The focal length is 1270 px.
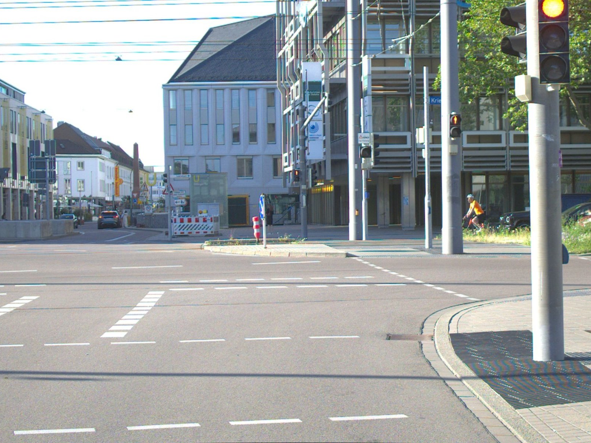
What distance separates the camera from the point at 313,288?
2046 cm

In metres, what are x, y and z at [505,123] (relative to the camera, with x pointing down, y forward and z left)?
(-5.22, 67.62, -11.20)

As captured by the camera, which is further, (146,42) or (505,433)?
(146,42)

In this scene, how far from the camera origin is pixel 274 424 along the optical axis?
845cm

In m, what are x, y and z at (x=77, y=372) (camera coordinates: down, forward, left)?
(1.30, 10.96, 1.89)

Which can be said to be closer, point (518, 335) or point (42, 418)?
point (42, 418)

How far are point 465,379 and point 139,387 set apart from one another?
276cm

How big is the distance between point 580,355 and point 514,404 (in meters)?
2.75

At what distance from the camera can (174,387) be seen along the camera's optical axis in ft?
33.3

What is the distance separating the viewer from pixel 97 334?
550 inches

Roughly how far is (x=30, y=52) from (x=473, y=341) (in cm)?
2582

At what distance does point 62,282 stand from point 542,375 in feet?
43.1

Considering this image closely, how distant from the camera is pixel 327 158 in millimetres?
66924

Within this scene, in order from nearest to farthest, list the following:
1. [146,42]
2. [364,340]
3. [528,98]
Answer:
[364,340] < [146,42] < [528,98]

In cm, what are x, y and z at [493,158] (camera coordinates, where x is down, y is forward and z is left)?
(-330, 6711, -1052)

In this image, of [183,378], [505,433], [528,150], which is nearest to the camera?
[505,433]

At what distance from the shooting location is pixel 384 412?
890 centimetres

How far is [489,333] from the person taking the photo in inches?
547

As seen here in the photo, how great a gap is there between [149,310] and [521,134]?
51.2m

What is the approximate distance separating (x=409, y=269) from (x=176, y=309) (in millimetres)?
8800

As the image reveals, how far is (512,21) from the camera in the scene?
57.9 metres

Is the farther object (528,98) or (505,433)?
(528,98)

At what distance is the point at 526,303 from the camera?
17964mm
